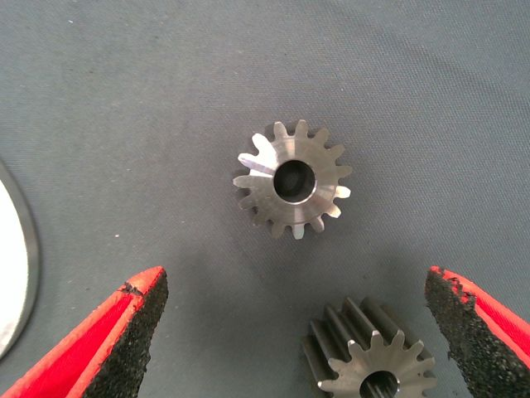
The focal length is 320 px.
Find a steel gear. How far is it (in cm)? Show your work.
Location: (291, 182)
Opposite edges: (254, 135), (324, 213)
Apparent size = sqrt((324 - 254)^2 + (213 - 135)^2) = 105 px
Actual size: about 3.8 cm
Distance = focal length * actual size / apparent size = 320 * 3.8 / 105 = 11.6 cm
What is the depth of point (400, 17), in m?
0.13
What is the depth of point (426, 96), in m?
0.14
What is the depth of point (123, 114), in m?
0.12
